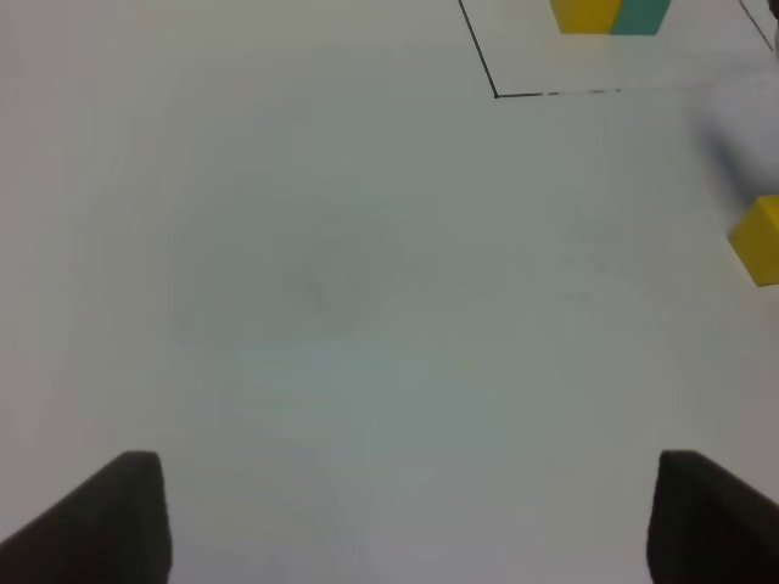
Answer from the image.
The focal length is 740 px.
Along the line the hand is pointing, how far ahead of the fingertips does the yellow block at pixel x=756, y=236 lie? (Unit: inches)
12.2 in

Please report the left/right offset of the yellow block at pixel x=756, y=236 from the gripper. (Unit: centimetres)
right: 20.8 cm

